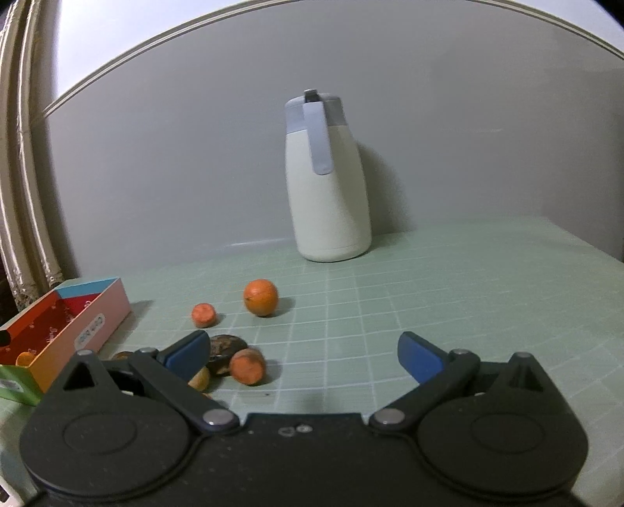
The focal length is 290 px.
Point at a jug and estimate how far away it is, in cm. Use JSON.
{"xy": [326, 183], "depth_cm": 41.4}
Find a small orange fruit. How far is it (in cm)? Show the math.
Position in the image: (261, 296)
Opposite edges: (258, 279), (263, 316)
Span in the image = sqrt((263 - 258)^2 + (316 - 279)^2) = 37 px
True span ≈ 4.2 cm
Depth = focal length * true span / span in the image = 290 * 4.2 / 37 = 32.9 cm
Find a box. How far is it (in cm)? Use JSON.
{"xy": [102, 307], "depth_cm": 32.7}
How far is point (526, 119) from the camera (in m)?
0.44
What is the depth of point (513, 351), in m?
0.20
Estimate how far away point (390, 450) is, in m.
0.05
